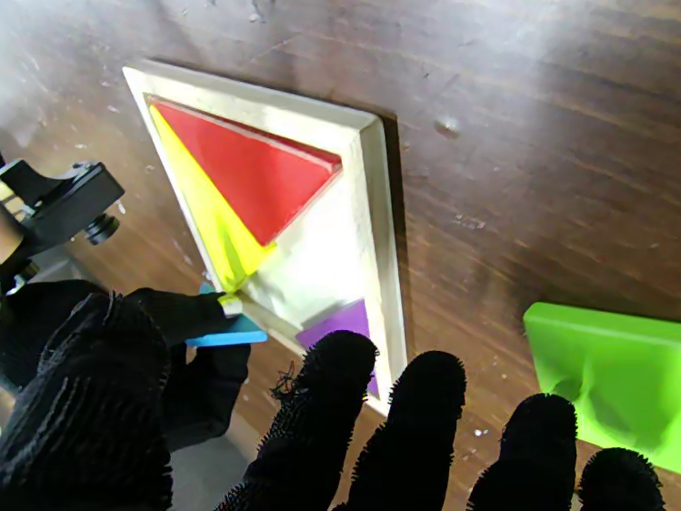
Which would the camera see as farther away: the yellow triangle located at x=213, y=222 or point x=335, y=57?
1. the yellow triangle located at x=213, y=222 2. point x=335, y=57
1. the yellow triangle located at x=213, y=222
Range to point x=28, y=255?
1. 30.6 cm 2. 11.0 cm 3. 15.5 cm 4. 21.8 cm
4. 21.8 cm
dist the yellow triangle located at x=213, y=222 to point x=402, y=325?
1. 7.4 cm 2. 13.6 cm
2. 13.6 cm
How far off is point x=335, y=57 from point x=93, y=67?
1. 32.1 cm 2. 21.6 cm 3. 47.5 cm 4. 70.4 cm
2. 21.6 cm
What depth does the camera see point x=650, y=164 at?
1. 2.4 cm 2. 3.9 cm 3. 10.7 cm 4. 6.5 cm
3. 10.7 cm
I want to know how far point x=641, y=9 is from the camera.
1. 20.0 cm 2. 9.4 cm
2. 9.4 cm
